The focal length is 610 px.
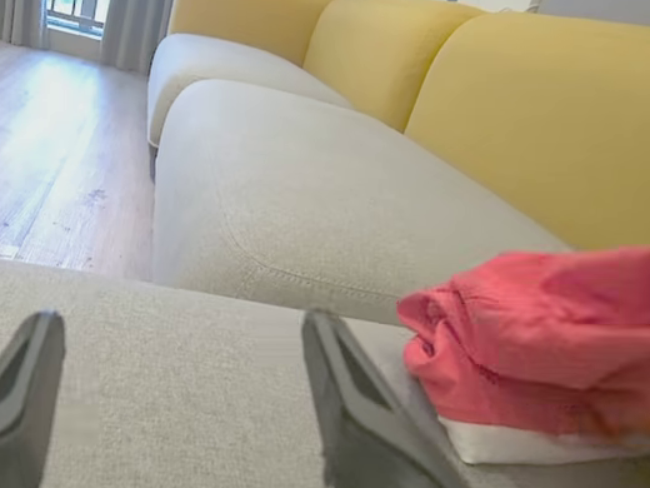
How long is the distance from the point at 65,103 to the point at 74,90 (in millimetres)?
266

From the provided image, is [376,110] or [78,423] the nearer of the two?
[78,423]

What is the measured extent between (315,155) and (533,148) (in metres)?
0.463

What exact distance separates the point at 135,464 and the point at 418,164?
0.954 metres

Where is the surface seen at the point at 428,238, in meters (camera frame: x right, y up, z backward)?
(0.110, 0.005, -0.725)

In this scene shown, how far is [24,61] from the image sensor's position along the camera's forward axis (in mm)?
2724

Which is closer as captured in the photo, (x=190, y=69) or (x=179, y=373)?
(x=179, y=373)

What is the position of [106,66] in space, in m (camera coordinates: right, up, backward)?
(-1.180, 0.980, -3.238)

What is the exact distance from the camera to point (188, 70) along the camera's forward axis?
1688 millimetres

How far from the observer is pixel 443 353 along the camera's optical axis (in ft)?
1.074

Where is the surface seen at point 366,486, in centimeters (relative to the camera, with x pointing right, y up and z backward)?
(0.5, -3.1, -8.1)

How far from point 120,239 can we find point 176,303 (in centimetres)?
100.5

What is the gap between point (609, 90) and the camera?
1073mm

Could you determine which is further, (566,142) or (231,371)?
(566,142)

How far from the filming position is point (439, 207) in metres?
0.845

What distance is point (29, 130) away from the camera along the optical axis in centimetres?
182.1

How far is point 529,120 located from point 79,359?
110.9 centimetres

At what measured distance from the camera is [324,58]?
2467mm

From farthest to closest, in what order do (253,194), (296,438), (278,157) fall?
1. (278,157)
2. (253,194)
3. (296,438)

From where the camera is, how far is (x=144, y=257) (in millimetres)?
1263

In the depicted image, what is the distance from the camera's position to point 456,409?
0.313 meters

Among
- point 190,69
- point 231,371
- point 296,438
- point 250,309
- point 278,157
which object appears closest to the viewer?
point 296,438

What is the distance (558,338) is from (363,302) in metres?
0.333
